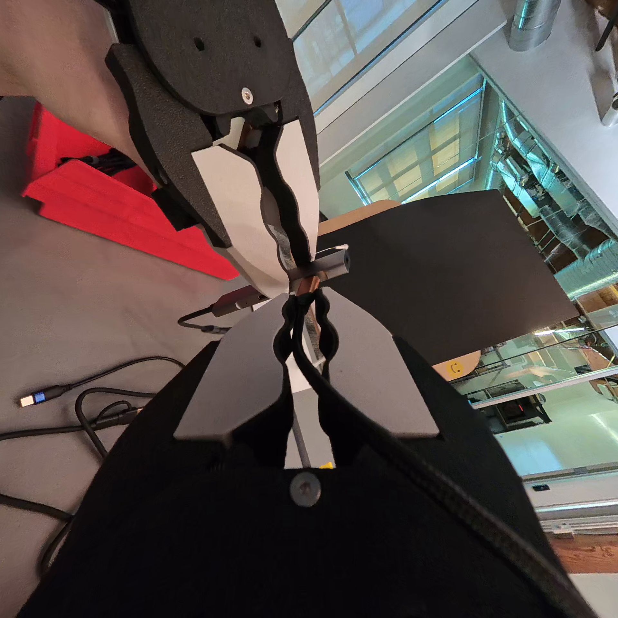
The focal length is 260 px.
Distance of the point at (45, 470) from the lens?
It's about 21 cm away.

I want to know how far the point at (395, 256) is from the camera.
Looks like 46 cm.

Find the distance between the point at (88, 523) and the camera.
It's roughly 5 cm from the lens.

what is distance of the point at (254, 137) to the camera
The camera is 14 cm from the point at (254, 137).

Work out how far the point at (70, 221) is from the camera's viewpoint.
Maybe 29 cm.

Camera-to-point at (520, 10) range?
Roughly 216 cm.

